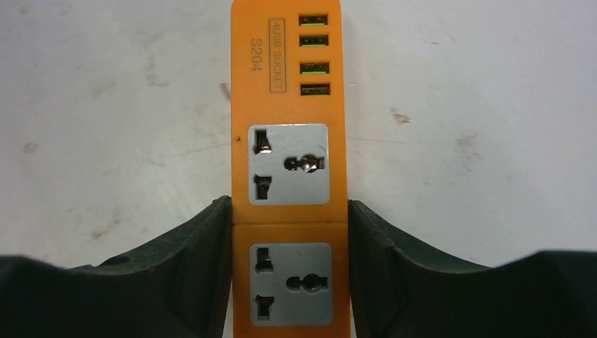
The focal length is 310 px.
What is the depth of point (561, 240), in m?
0.15
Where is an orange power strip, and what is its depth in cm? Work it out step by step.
Pixel: (291, 292)
Edge pixels: (231, 169), (345, 167)
Size in the image = √((345 − 231)² + (169 − 167)²) = 114 px
True size ≈ 4.8 cm
Distance from the camera = focal length × true size ÷ size in the image = 310 × 4.8 ÷ 114 = 13.1 cm
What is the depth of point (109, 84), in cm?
16.4
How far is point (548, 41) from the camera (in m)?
0.16
